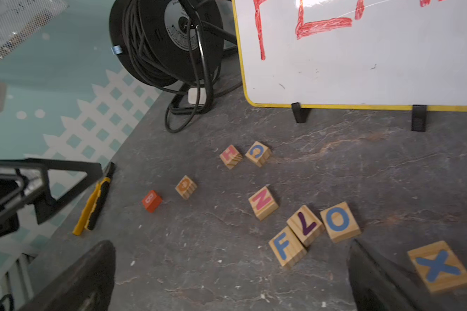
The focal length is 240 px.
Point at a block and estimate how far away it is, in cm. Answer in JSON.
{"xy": [442, 271], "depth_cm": 19.0}
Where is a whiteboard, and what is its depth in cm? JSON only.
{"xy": [463, 49], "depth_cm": 23.9}
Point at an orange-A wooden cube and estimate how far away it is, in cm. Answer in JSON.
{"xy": [151, 202], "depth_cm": 44.1}
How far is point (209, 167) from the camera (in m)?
0.441
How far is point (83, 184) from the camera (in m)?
0.260
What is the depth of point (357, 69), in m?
0.308
